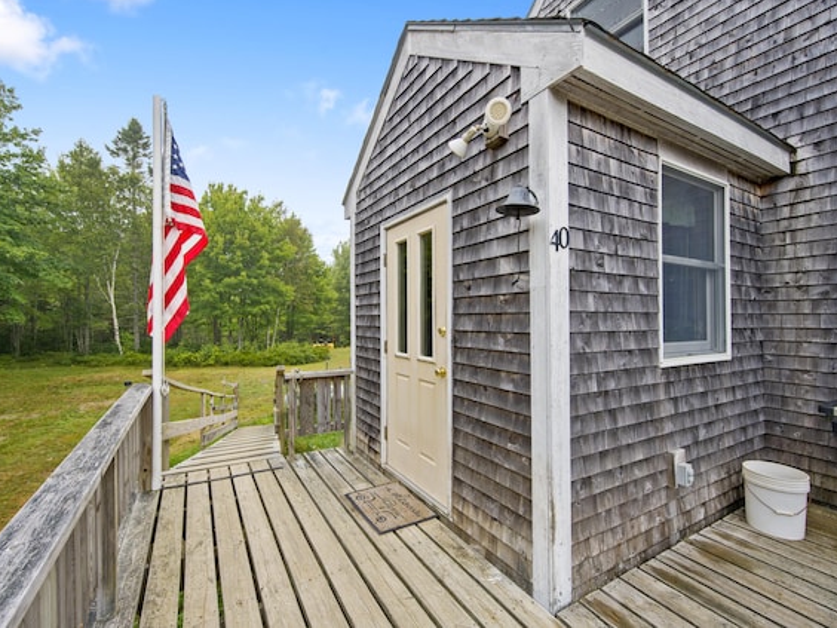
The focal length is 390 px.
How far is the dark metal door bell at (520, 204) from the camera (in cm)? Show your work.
Endpoints: (495, 207), (539, 207)
True size ≈ 22.5 cm
Size in pixels = 539 - 495 = 44 px
Distance from the camera = focal length · true size / size in pixels = 390 · 22.5 / 44 = 199.4 cm
